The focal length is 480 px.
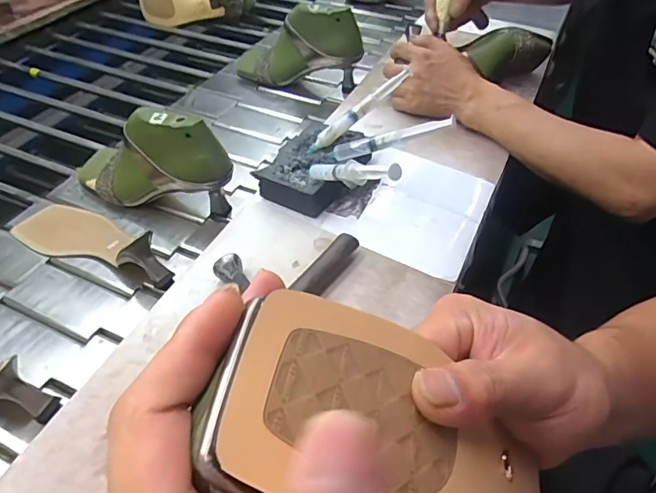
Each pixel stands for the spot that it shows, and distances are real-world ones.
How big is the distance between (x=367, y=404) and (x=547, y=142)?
50.0 cm

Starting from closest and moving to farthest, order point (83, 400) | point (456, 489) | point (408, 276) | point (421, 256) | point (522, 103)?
point (456, 489), point (83, 400), point (408, 276), point (421, 256), point (522, 103)

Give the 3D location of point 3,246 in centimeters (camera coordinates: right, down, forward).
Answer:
(-38.4, 0.0, 59.9)

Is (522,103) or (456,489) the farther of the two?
(522,103)

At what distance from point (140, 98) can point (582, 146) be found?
0.72 m

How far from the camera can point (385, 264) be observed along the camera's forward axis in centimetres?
48.7

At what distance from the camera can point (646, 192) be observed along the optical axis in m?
0.51

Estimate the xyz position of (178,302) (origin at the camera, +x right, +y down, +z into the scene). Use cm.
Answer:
(-14.1, 5.4, 46.8)

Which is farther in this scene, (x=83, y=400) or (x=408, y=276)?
(x=408, y=276)

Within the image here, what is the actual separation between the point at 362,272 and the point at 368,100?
21.7cm

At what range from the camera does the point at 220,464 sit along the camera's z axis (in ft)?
0.40

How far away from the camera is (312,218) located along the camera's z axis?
531 mm

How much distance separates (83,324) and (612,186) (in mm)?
595

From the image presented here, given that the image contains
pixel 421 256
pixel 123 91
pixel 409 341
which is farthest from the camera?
pixel 123 91

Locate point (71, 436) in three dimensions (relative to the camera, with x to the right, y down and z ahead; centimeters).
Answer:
(-19.5, 14.5, 37.6)

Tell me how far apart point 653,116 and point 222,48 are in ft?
2.64

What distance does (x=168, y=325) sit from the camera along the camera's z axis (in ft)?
1.47

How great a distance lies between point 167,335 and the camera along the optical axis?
1.436ft

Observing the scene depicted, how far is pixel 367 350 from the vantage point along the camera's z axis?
178 mm

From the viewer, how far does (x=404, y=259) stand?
518 millimetres

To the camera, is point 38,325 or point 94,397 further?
point 38,325

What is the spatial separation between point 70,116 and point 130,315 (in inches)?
18.40

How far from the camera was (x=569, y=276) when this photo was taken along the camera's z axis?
762 mm
